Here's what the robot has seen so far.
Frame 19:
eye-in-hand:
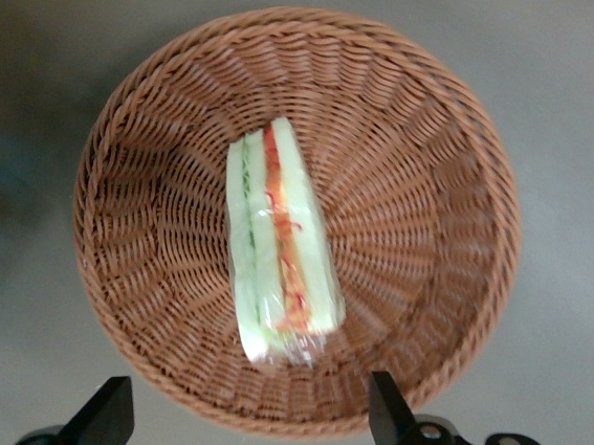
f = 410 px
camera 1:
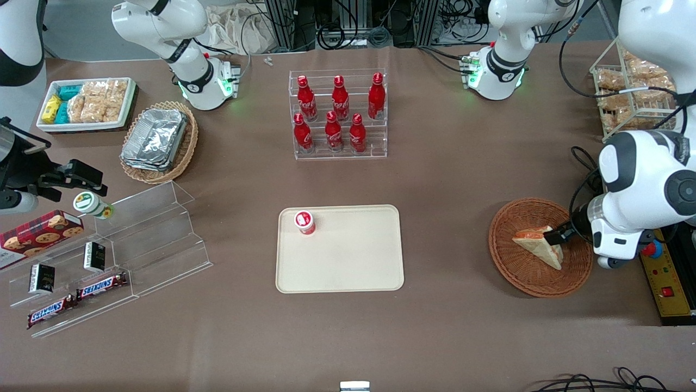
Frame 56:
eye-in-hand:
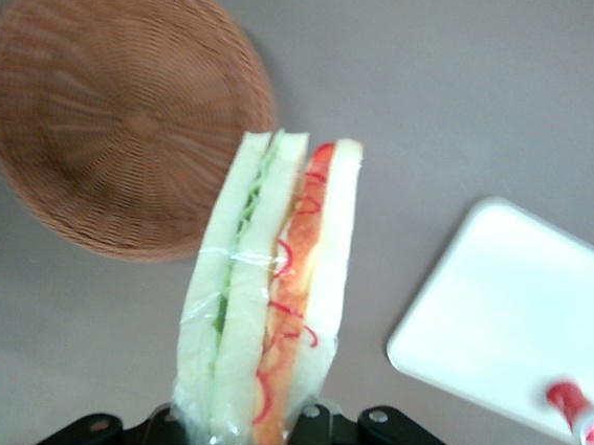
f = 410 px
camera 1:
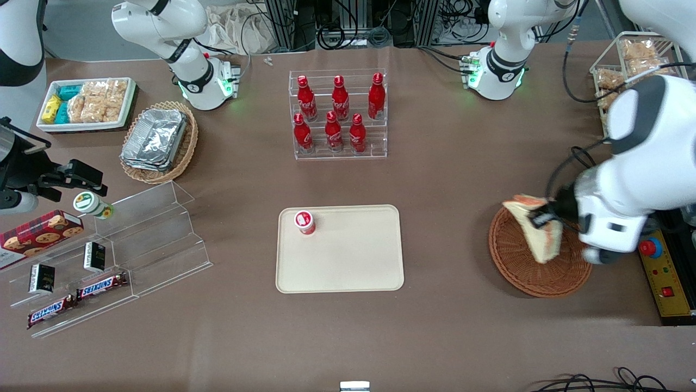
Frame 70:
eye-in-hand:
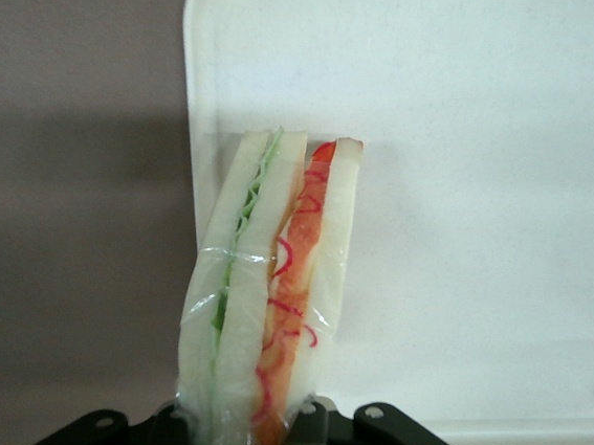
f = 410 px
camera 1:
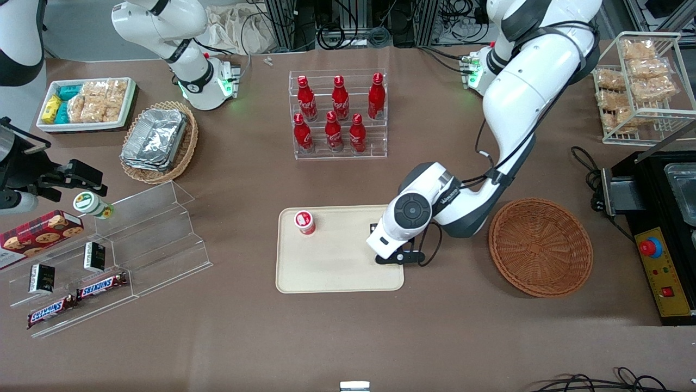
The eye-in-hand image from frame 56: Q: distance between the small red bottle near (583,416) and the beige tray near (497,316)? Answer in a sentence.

The actual distance between the small red bottle near (583,416) and the beige tray near (497,316) is close to 168 millimeters.

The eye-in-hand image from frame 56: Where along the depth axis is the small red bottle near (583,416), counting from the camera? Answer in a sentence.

From where the picture was taken, the small red bottle near (583,416) is about 513 millimeters away.

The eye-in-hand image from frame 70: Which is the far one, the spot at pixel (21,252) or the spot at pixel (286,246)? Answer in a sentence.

Of the spot at pixel (21,252) and the spot at pixel (286,246), the more distant from the viewpoint is the spot at pixel (21,252).

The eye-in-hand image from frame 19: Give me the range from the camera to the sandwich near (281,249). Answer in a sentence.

Relative to the camera, the sandwich near (281,249) sits at a depth of 218 millimeters.

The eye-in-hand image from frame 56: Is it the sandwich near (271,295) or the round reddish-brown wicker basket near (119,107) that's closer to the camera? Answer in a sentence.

Between the sandwich near (271,295) and the round reddish-brown wicker basket near (119,107), the lens is nearest to the sandwich.

